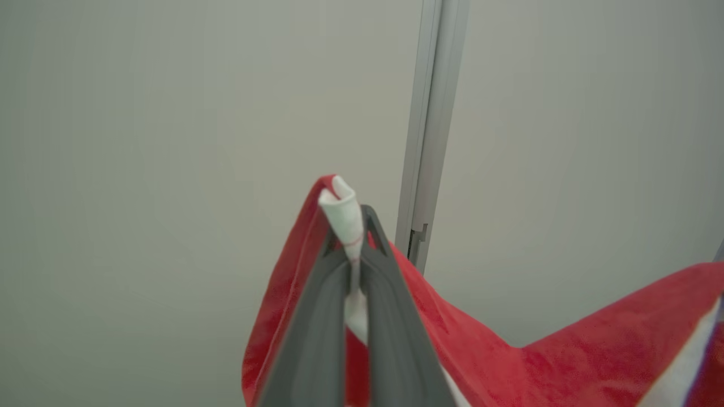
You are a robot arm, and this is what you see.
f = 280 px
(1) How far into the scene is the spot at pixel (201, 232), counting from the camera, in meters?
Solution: The spot at pixel (201, 232) sits about 0.386 m away.
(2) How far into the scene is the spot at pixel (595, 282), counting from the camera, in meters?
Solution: The spot at pixel (595, 282) sits about 0.621 m away.
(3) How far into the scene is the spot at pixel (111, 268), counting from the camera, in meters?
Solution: The spot at pixel (111, 268) sits about 0.375 m away.
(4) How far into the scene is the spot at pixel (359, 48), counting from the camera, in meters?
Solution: The spot at pixel (359, 48) sits about 0.355 m away.
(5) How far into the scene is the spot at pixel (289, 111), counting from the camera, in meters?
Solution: The spot at pixel (289, 111) sits about 0.361 m away.
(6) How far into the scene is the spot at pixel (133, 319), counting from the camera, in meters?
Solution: The spot at pixel (133, 319) sits about 0.407 m away.
